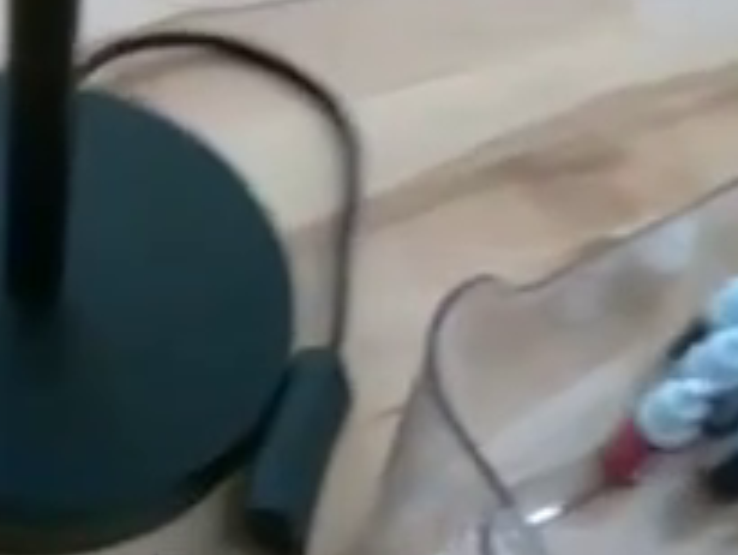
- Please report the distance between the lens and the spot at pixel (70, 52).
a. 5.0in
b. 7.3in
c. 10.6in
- c
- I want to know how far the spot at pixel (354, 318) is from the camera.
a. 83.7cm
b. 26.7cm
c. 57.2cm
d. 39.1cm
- d
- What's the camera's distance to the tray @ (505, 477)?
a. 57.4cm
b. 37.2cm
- b
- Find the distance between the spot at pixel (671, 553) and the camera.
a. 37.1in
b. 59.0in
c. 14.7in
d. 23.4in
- c
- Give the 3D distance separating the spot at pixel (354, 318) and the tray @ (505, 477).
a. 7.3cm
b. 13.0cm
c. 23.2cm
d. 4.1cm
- a
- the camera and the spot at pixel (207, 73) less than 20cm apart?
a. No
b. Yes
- a
